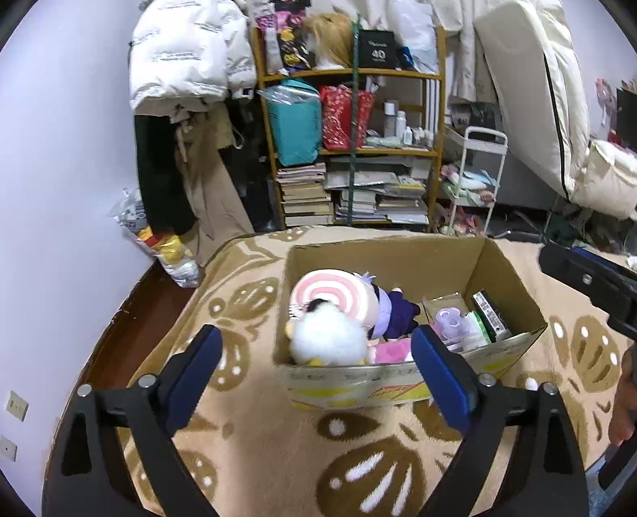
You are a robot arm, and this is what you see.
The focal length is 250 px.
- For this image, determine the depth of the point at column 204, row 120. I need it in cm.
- Roughly 76.1 centimeters.
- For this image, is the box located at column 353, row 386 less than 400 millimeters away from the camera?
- Yes.
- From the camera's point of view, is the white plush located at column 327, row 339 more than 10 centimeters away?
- Yes.
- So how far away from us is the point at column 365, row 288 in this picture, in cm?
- Roughly 22.4 centimeters.
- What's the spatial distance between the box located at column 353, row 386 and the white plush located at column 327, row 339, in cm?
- Roughly 4.7 centimeters.
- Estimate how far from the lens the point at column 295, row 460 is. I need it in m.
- Roughly 0.191 meters.
